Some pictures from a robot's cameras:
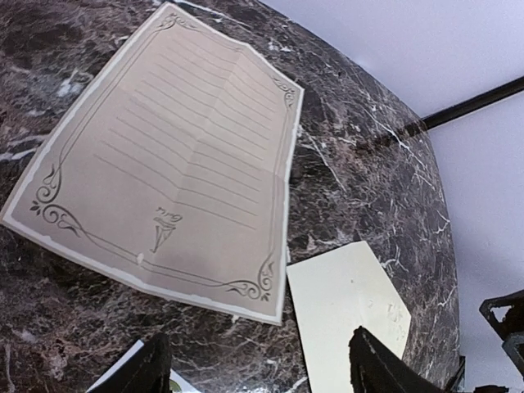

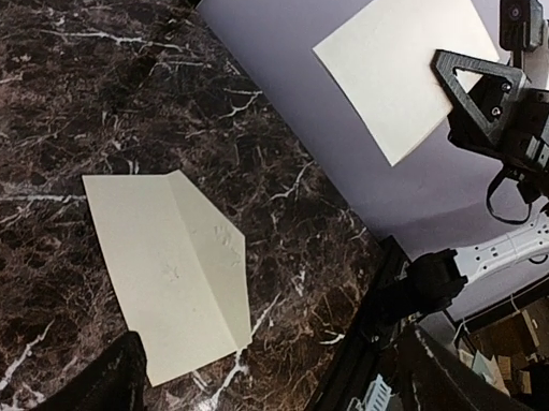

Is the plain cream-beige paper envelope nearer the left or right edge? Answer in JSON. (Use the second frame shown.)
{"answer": "left"}
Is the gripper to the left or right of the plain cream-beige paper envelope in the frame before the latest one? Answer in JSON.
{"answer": "left"}
